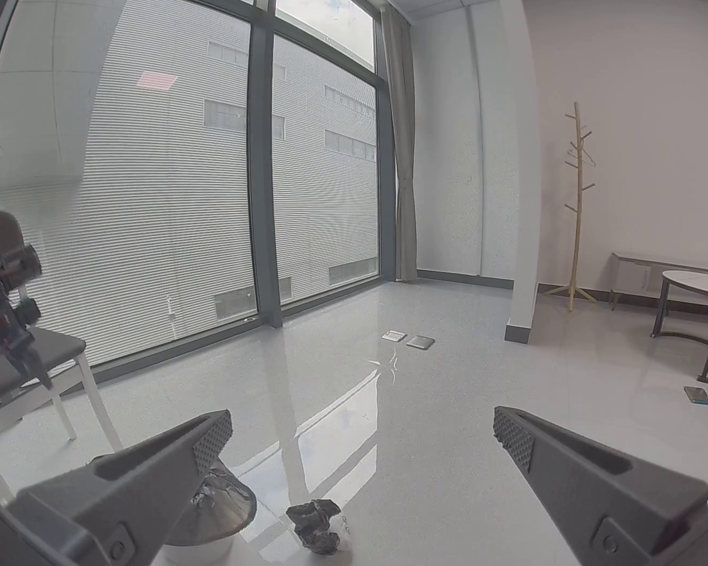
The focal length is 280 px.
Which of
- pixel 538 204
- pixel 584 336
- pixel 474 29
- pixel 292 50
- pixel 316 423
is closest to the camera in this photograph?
pixel 316 423

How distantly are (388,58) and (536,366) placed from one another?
2.844m

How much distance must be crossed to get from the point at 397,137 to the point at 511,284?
5.812 ft

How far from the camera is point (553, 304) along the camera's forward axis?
6.289 feet

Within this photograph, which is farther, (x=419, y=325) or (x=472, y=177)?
(x=472, y=177)

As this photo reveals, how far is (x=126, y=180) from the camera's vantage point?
106.8cm

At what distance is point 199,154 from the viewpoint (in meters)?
1.343

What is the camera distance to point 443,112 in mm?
2412

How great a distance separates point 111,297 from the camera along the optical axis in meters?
1.087

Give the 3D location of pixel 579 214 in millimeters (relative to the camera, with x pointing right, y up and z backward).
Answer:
(1755, 521, -1754)

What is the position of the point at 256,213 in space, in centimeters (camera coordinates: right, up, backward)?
(-58.6, 41.7, -159.7)

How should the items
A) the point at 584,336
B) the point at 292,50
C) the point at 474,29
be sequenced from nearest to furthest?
the point at 584,336 < the point at 292,50 < the point at 474,29

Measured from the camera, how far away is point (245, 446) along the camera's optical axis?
2.548ft

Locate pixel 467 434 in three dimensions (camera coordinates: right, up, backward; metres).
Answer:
(0.366, -0.493, -0.797)

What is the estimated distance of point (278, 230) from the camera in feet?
5.983

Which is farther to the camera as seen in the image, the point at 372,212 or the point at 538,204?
the point at 372,212

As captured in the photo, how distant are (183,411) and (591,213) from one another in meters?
2.965

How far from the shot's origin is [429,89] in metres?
2.417

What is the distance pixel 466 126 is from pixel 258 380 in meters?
2.707

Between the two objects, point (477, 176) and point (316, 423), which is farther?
point (477, 176)

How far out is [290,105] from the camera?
5.633 ft

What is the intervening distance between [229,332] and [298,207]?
97.8cm

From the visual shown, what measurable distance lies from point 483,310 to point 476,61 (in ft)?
7.707
